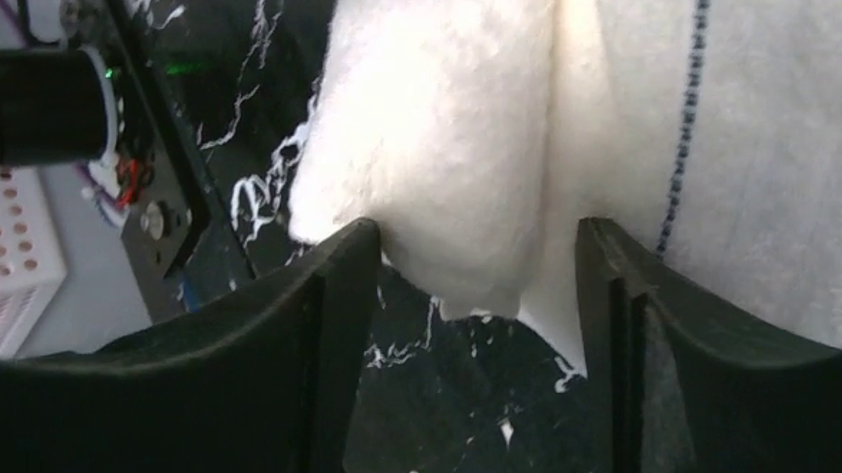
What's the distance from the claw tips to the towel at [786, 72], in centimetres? 7.6
